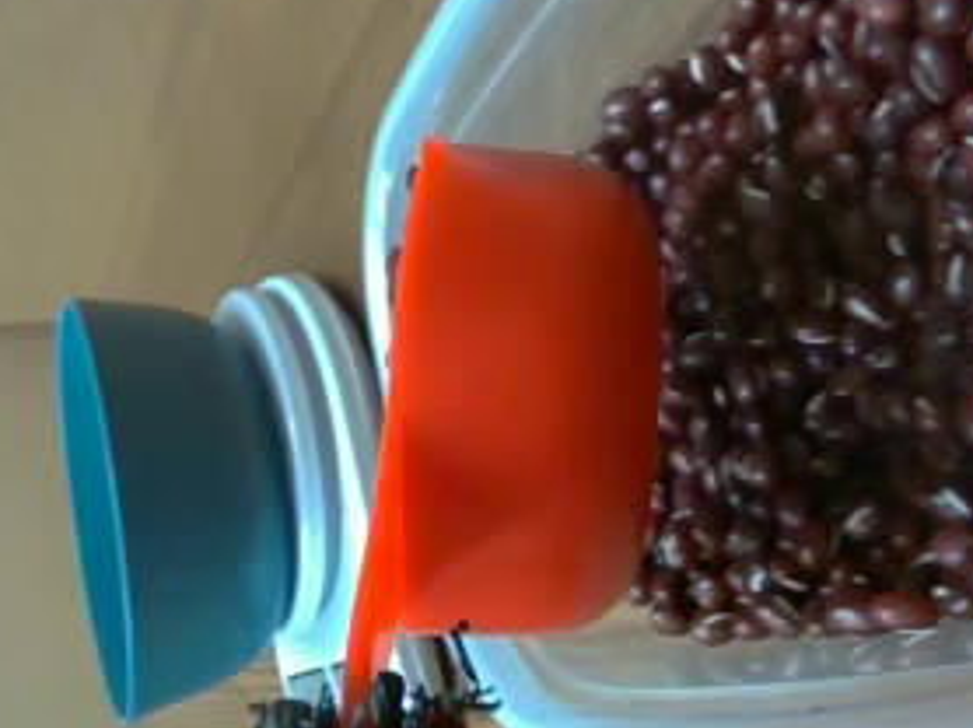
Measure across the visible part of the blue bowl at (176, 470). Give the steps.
Physical span ≈ 13.9 cm
Opposite edges: (156, 309), (203, 687)
Span in the image = sqrt((203 - 156)^2 + (687 - 309)^2) = 381 px
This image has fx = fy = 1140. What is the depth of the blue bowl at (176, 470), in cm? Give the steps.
Distance from the camera = focal length * physical span / span in the image = 1140 * 13.9 / 381 = 41.6 cm
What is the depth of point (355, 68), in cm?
42.5
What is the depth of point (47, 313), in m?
1.182
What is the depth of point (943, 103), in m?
0.139
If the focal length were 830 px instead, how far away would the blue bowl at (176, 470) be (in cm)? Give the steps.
Distance from the camera = focal length * physical span / span in the image = 830 * 13.9 / 381 = 30.3 cm
